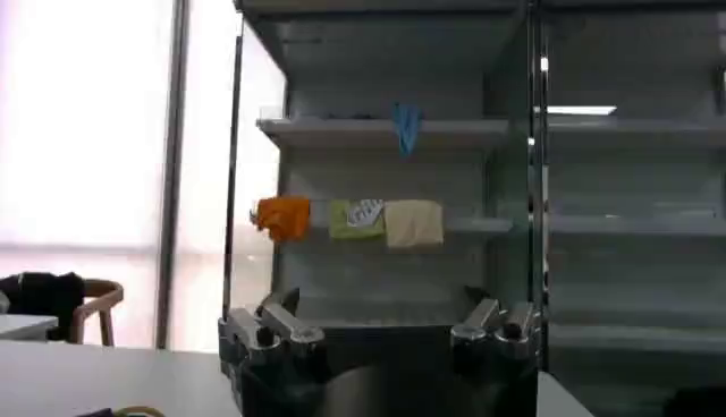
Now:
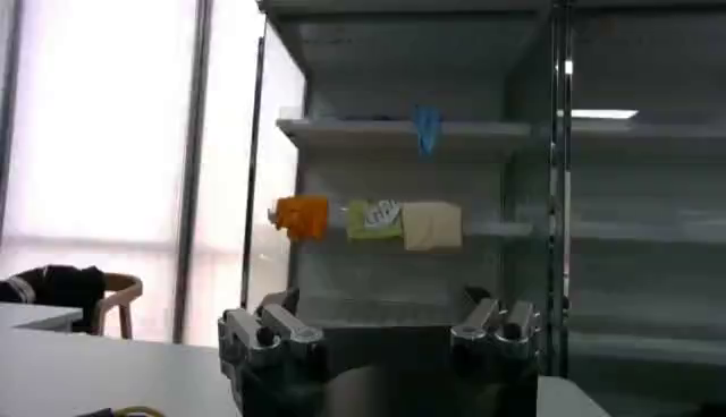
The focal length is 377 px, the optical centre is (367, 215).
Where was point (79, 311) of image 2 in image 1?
[55, 319]
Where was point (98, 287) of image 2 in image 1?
[76, 293]
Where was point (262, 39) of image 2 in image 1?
[240, 38]
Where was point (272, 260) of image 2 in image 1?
[257, 260]
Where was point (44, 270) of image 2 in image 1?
[19, 277]
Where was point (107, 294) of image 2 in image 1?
[86, 300]
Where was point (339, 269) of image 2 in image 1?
[324, 268]
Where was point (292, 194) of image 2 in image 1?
[274, 194]
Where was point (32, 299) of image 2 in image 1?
[6, 308]
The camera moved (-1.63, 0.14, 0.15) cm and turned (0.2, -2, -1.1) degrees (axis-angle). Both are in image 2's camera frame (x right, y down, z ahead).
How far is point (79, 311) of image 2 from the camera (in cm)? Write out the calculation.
In image 1: (55, 319)
Lens distortion: small
Corrected for the turn = (55, 319) rotated by (-0.2, 2, 1.1) degrees = (74, 312)
Parallax in x = 74 - 79 = -5 px, too small to triangulate
Depth: about 102.7 cm
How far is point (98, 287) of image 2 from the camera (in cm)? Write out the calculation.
In image 1: (76, 293)
Lens distortion: small
Corrected for the turn = (76, 293) rotated by (-0.2, 2, 1.1) degrees = (95, 287)
Parallax in x = 95 - 98 = -3 px, too small to triangulate
Depth: about 184.0 cm
